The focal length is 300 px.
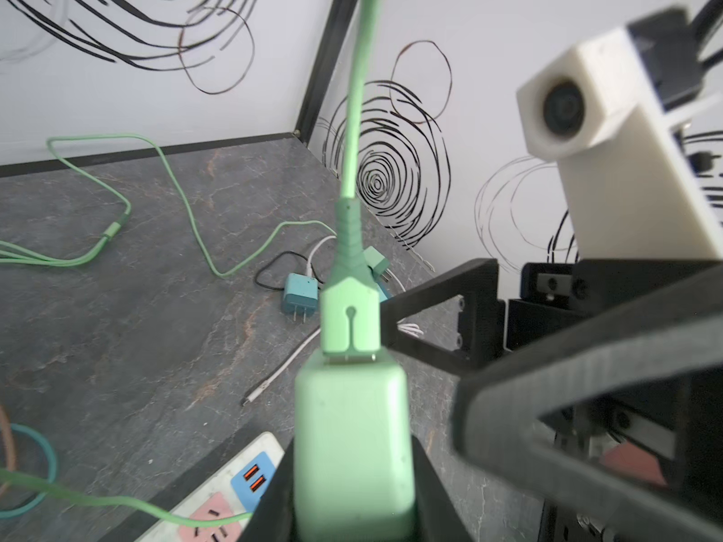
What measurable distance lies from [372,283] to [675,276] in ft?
0.305

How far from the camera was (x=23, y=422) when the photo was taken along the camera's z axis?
0.231m

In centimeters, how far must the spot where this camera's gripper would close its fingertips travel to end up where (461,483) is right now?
35.0

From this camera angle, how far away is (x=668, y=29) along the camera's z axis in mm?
100

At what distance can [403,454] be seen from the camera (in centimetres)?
6.5

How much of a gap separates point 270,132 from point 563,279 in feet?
2.117

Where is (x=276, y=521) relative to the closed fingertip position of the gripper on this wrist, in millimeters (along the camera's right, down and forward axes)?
(-15, -5, -33)

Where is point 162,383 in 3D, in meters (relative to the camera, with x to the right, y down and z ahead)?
(-0.192, 0.102, 0.288)

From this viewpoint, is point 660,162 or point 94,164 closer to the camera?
point 660,162

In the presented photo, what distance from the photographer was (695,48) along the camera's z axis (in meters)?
0.102

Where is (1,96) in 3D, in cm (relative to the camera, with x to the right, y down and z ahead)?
(-39.5, -17.9, 32.7)

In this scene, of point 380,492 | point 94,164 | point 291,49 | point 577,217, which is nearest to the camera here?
point 380,492

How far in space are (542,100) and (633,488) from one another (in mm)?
122

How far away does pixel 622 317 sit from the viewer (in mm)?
68

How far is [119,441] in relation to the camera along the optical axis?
24.9cm

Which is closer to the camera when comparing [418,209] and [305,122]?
[418,209]

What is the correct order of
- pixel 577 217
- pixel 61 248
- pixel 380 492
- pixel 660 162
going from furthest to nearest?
pixel 61 248 > pixel 577 217 > pixel 660 162 > pixel 380 492

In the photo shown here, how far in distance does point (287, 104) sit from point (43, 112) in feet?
1.249

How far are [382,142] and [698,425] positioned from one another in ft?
2.011

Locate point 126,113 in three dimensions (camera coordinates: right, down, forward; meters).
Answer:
(-0.333, -0.208, 0.425)

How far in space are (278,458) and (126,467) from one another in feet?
0.397

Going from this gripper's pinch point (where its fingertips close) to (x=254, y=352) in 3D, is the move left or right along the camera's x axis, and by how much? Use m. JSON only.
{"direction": "left", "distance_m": 0.121}

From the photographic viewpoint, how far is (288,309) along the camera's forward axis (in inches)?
15.38

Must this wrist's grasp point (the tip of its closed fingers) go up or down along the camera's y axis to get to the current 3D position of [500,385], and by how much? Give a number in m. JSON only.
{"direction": "up", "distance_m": 0.030}

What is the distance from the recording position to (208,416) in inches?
11.36

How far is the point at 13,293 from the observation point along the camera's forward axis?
27.6cm
